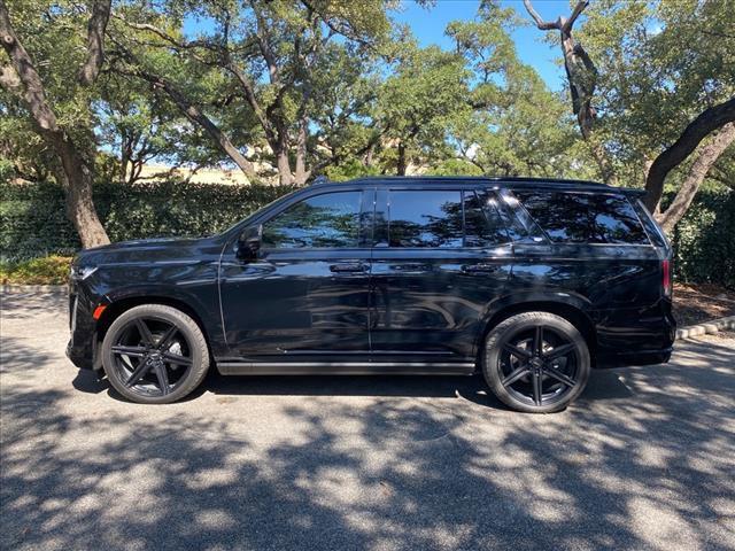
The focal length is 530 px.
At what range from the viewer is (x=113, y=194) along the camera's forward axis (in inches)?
511

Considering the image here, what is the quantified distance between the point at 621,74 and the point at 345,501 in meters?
7.73

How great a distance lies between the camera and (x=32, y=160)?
1583 cm

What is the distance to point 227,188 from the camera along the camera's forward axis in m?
13.4

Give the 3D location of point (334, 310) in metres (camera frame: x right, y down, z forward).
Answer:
(-0.26, 0.28, 4.19)

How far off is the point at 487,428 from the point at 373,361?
1.02m

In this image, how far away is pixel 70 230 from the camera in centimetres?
1281

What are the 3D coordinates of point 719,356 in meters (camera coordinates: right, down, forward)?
(4.00, 0.92, 5.99)

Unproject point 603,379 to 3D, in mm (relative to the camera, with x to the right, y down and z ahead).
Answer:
(2295, 1010, 5117)

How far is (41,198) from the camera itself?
41.5 feet

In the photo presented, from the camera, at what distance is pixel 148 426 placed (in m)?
3.99

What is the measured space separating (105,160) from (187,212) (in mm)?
9517

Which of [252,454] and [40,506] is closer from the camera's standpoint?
[40,506]

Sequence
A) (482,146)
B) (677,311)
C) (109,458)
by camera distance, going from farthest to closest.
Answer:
(482,146) → (677,311) → (109,458)

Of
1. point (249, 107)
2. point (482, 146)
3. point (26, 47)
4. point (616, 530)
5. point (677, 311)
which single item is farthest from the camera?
point (482, 146)

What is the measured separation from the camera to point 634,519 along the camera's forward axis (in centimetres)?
288

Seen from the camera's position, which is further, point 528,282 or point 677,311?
point 677,311

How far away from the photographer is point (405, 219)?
14.2 feet

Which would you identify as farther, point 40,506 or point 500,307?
point 500,307

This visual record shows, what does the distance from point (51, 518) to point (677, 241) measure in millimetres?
11116

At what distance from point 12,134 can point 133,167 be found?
8888 millimetres

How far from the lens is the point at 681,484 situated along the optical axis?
3236 mm

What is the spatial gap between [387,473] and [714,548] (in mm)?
1761
